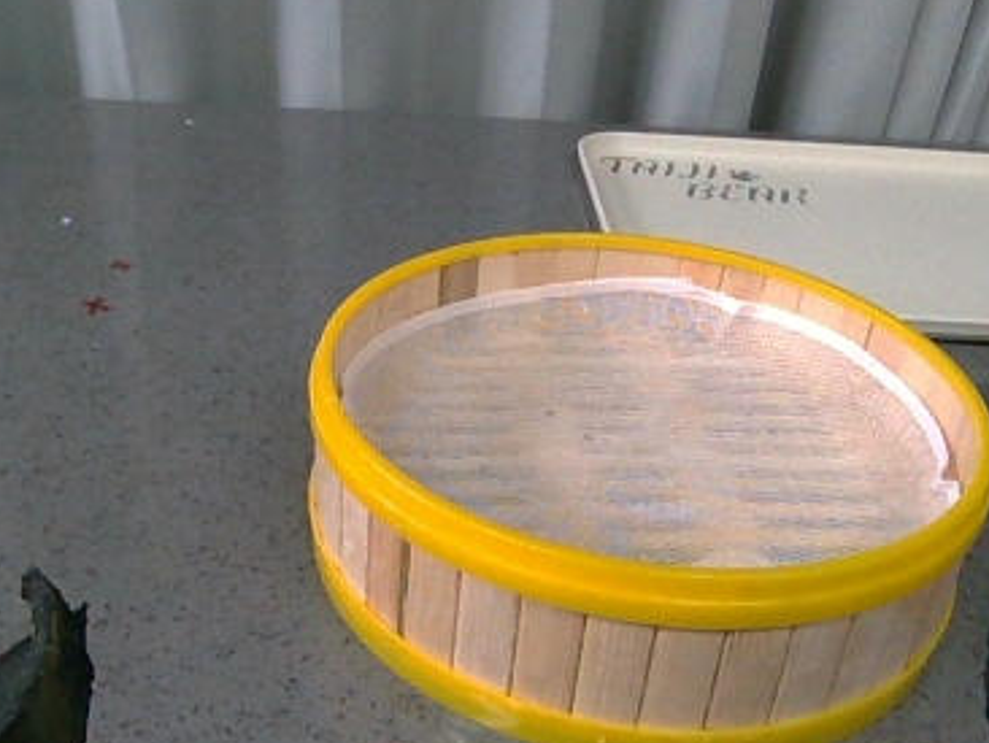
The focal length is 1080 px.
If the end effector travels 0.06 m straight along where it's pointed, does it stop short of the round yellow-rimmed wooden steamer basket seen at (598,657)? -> Yep
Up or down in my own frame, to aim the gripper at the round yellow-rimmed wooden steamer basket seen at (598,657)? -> It's down in the gripper's frame.
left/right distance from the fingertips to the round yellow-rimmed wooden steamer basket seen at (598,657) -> 0.035 m to the right, more or less.
